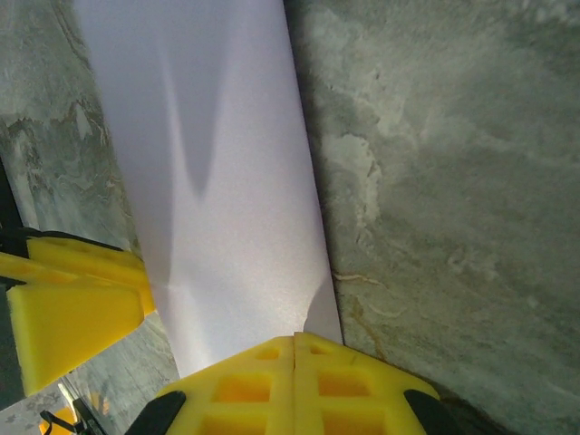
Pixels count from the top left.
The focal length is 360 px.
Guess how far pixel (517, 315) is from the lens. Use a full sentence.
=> The distance from the camera to pixel (517, 315) comes out to 5.4 cm.
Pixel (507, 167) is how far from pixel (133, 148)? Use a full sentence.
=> Measured in 3D, the distance from pixel (133, 148) to pixel (507, 167) is 13.1 cm.
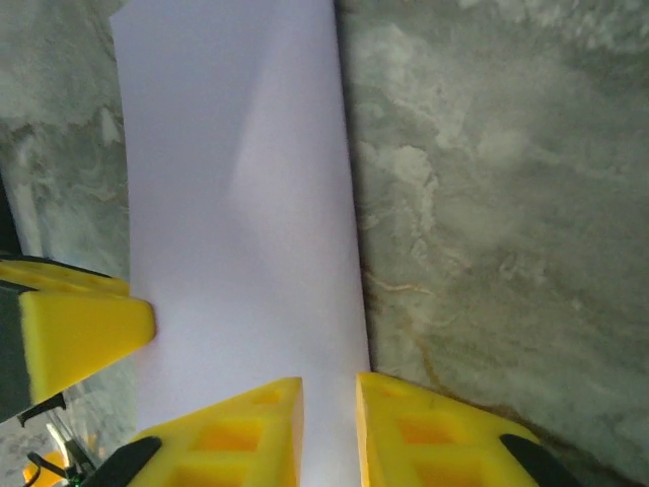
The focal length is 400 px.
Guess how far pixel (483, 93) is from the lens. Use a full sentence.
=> The distance from the camera to pixel (483, 93) comes out to 6.6 cm.
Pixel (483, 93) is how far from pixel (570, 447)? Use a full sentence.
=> Measured in 3D, the distance from pixel (570, 447) to pixel (483, 93) is 6.3 cm.
